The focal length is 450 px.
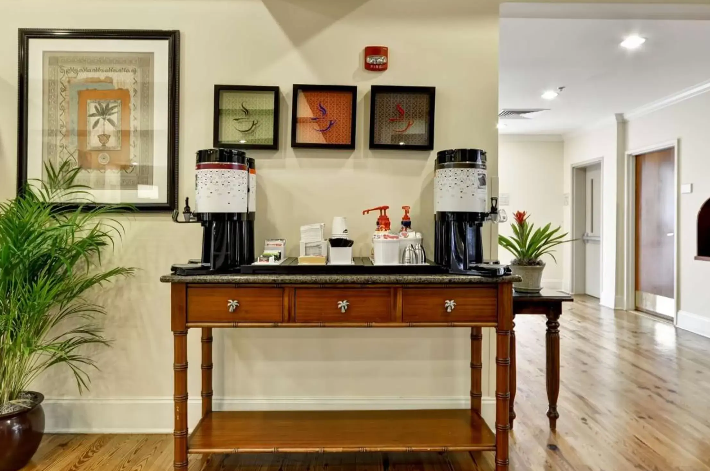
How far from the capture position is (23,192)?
7.15 ft

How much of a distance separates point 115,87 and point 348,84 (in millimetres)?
1195

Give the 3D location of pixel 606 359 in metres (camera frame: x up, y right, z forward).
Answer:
(-0.97, 1.98, 3.62)

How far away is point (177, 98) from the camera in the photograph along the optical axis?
2231 millimetres

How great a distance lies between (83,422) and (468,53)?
2.72 meters

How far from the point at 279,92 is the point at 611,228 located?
197 inches

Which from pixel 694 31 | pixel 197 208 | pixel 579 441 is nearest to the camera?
pixel 197 208

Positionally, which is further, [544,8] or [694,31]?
[694,31]

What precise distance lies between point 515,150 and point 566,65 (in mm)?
3140

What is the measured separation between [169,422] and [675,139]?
17.4 ft

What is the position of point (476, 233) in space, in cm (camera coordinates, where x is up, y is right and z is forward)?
(1, 54, 200)

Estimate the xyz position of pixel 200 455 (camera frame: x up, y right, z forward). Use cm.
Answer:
(-103, -73, 211)

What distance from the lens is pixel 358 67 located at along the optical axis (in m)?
2.27

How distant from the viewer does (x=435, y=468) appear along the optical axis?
2005mm

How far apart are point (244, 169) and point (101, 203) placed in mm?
845

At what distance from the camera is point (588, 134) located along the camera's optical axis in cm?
623

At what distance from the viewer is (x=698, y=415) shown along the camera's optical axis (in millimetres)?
2605

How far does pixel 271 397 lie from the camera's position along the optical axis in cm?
229

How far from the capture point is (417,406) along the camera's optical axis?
7.59 feet

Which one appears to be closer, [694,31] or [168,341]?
[168,341]

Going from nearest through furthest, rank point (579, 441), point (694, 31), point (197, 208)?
1. point (197, 208)
2. point (579, 441)
3. point (694, 31)

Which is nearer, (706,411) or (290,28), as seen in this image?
(290,28)

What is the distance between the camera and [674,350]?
12.8 ft
